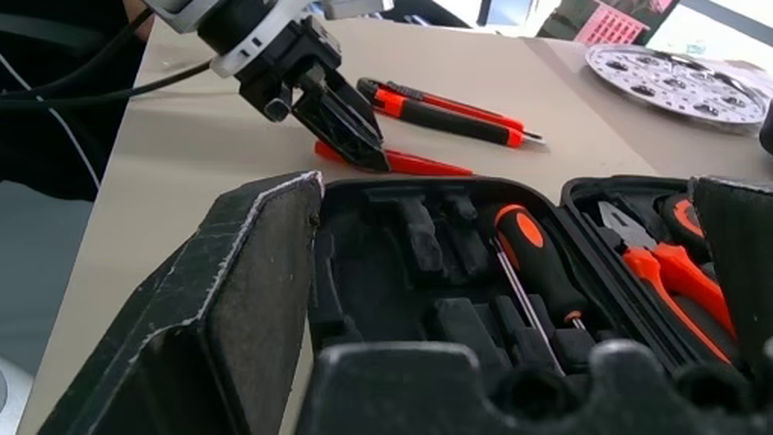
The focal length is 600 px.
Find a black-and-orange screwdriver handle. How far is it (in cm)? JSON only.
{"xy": [531, 252], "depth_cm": 30.6}
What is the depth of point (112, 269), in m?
0.27
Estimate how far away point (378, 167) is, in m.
0.38
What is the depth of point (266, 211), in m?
0.08
